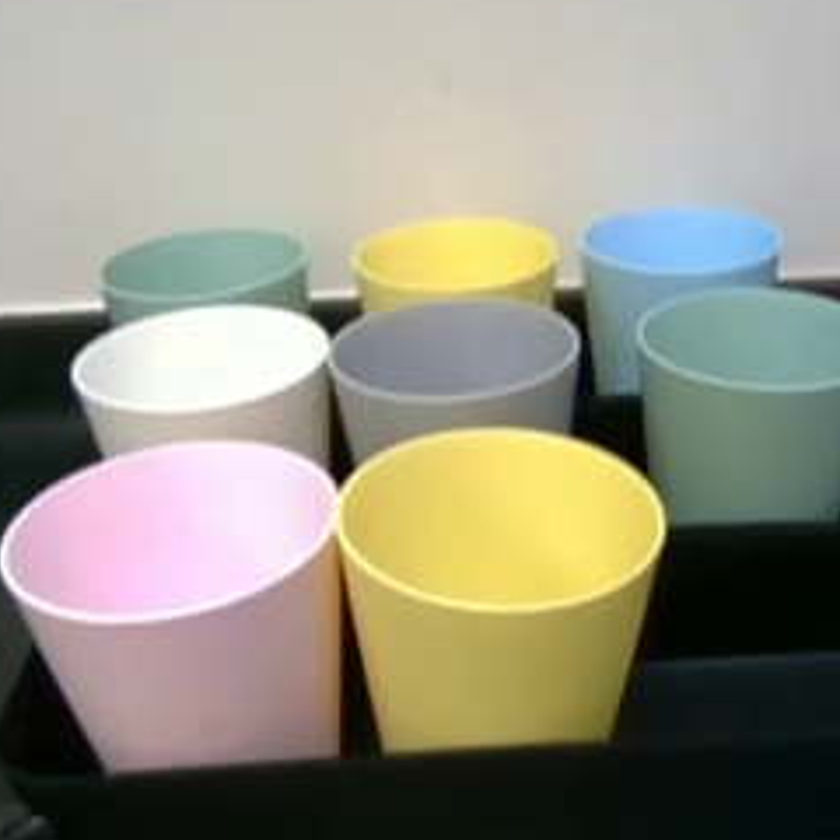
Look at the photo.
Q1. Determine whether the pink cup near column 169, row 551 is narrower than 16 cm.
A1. yes

